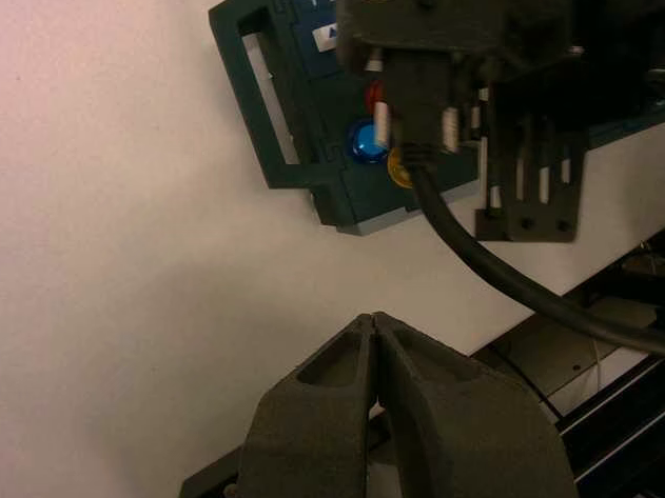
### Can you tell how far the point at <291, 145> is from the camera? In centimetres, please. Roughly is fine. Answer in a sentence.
The distance from the camera to the point at <291, 145> comes out to 39 centimetres.

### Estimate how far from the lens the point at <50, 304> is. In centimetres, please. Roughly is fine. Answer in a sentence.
Seen from the camera, the point at <50, 304> lies at a depth of 36 centimetres.

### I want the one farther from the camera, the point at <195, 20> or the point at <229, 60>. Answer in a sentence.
Comparing how far the point at <195, 20> and the point at <229, 60> are from the camera, the farther is the point at <195, 20>.

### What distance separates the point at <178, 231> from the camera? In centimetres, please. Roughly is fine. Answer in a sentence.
The image puts the point at <178, 231> at a depth of 38 centimetres.

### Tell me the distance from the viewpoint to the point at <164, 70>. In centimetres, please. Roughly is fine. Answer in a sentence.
The range from the camera to the point at <164, 70> is 37 centimetres.

